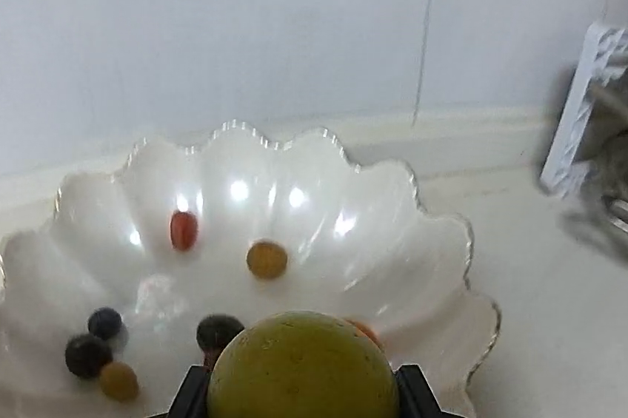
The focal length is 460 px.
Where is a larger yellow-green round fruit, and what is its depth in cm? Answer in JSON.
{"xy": [303, 404], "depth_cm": 9.2}
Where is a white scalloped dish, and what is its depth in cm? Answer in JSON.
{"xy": [369, 257], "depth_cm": 28.8}
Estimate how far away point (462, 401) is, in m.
0.186
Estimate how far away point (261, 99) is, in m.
0.322
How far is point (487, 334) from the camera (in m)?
0.201
